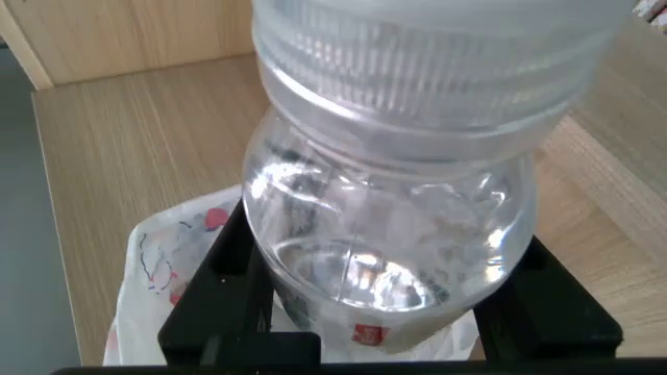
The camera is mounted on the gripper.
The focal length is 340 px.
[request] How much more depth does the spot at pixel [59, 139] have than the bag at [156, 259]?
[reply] 7.6 cm
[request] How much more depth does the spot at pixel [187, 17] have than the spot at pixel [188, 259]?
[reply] 12.2 cm
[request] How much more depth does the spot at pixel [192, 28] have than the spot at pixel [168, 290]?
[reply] 16.6 cm
